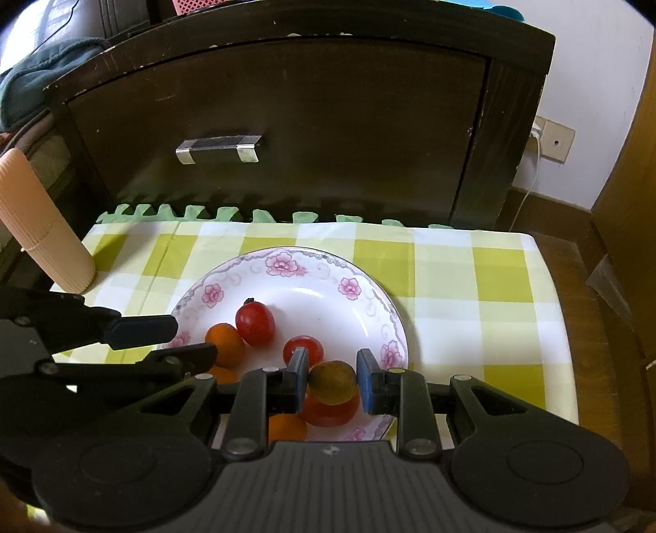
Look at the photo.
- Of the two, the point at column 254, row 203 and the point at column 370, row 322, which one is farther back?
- the point at column 254, row 203
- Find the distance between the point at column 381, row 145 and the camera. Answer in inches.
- ~9.4 inches
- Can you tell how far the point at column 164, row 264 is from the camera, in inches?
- ~11.5 inches
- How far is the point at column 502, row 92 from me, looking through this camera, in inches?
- ~6.6 inches
